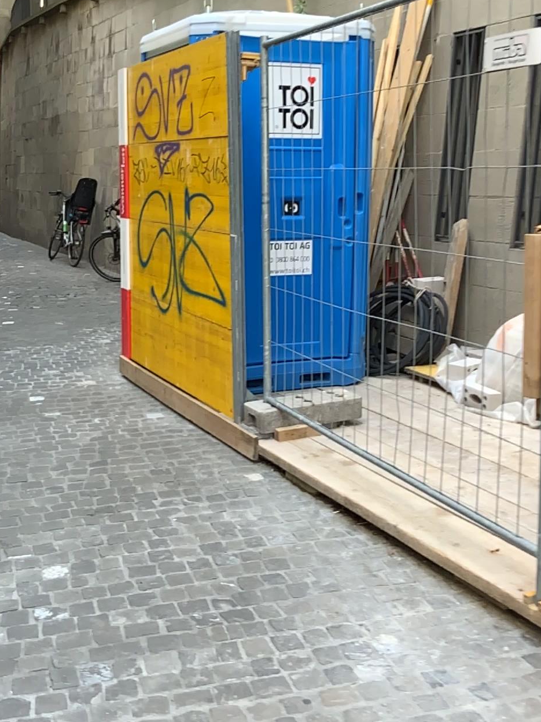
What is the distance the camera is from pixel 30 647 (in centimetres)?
288

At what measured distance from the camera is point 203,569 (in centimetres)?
346

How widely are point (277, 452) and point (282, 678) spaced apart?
1807mm

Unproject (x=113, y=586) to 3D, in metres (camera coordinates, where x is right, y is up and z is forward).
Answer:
(-0.56, -0.81, 3.31)

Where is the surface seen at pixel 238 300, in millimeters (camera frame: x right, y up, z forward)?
(-164, 314, 4769)

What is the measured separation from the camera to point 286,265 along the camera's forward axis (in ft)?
15.8

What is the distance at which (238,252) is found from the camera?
4720 millimetres

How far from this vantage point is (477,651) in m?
2.86

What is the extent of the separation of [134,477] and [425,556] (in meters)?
1.58

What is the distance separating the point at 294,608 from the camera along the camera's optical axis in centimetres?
315

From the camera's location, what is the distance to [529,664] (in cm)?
279

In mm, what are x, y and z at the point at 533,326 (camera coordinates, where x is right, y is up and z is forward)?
(788, 104, 2785)

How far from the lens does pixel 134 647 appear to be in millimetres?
2891

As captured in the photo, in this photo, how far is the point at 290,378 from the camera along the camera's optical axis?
4933 millimetres
